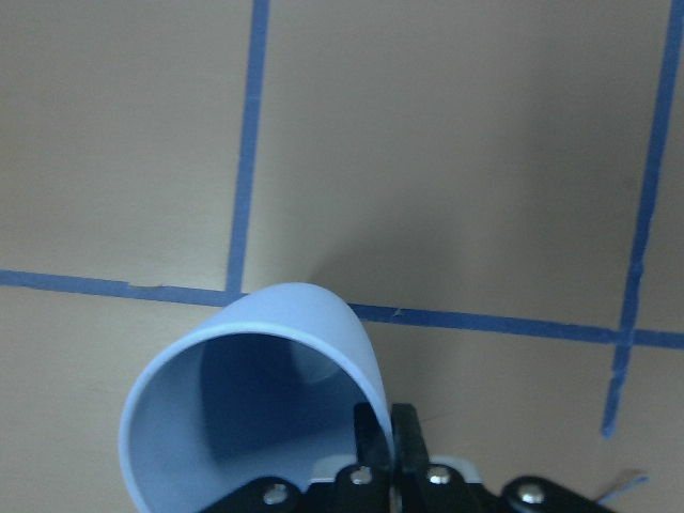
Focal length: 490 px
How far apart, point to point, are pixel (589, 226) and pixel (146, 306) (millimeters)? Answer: 274 mm.
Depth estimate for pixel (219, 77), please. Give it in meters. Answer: 0.293 m.
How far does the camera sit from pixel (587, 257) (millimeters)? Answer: 300 mm.
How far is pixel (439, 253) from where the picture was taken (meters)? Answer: 0.301 m.
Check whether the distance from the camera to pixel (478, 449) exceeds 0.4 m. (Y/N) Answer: N.
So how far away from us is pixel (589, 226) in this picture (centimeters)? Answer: 29.8 cm.
